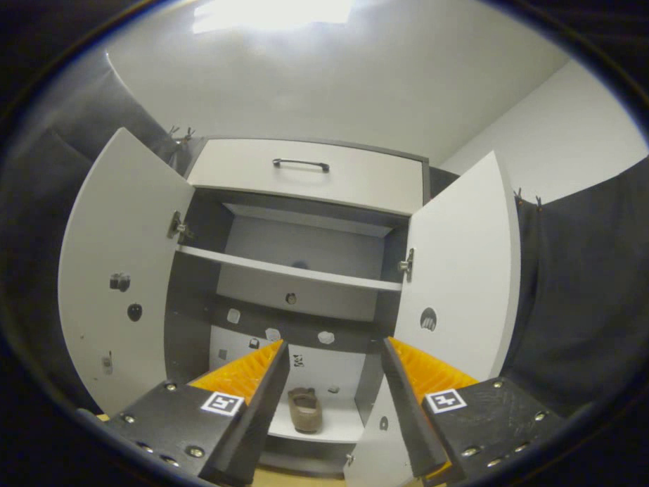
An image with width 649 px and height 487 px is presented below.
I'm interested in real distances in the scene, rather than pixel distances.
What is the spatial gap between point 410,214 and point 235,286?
1.837 feet

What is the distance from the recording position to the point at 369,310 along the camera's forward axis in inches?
25.23

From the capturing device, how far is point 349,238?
703 mm

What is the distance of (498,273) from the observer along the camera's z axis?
155mm

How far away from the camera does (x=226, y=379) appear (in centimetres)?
8.6

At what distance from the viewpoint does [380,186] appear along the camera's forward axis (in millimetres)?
432

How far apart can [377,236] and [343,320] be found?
0.31 meters

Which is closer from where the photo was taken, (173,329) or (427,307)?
(427,307)

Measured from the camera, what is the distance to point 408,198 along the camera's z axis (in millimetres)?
426

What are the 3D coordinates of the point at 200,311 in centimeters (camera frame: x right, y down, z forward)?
(-36.3, 22.0, 55.6)

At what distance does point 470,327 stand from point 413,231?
26.5cm

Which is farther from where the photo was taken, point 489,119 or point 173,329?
point 489,119

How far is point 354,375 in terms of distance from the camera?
0.58 m

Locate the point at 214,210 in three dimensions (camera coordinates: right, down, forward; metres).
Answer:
(-0.302, -0.105, 0.564)

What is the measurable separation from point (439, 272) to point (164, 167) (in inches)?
19.25

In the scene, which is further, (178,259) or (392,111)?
(392,111)

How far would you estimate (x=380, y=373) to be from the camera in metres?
0.42

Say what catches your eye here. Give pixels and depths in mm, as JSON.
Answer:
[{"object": "drawer handle", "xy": [301, 163], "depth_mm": 443}]
